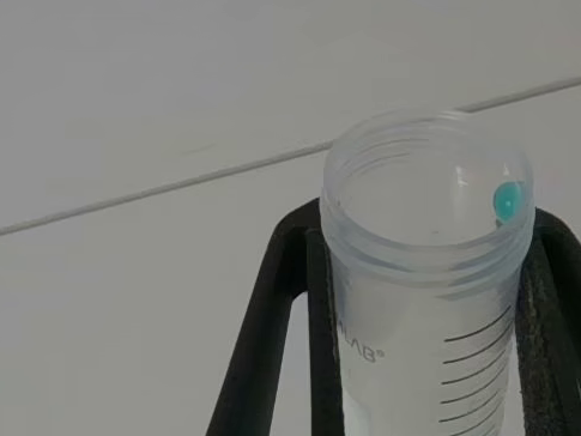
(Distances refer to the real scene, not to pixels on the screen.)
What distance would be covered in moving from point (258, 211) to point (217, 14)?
0.149m

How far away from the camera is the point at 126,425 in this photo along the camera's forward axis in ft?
1.325

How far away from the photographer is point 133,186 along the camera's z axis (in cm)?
46.8

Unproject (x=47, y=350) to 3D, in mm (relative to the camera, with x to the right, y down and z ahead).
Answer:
(-133, 74, 437)

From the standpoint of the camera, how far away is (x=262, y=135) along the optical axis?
0.460 metres

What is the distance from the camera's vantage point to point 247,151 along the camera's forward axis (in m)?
0.458

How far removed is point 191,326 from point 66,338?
74 millimetres

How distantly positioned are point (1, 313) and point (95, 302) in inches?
2.29

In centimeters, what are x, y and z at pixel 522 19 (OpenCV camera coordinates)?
(13.8, -11.6, 44.9)

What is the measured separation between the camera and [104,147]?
1.595 ft

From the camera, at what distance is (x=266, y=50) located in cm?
48.7

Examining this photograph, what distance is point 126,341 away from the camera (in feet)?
1.396

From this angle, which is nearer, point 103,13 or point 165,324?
point 165,324

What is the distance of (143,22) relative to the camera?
0.524 m

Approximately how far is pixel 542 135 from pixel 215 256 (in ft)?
0.625

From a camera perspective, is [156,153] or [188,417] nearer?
[188,417]

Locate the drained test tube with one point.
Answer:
(430, 333)
